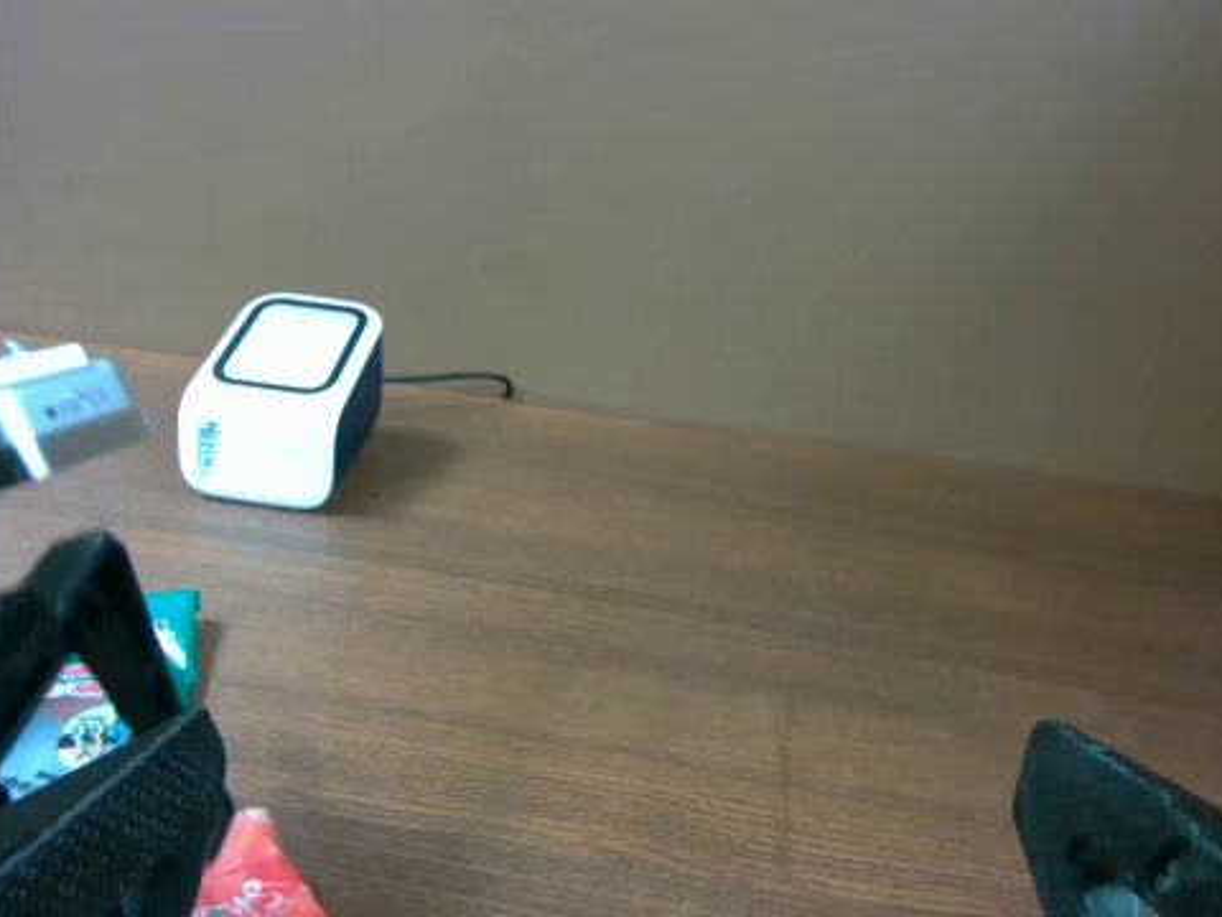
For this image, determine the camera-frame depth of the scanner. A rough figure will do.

451 mm

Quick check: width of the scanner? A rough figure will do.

103 mm

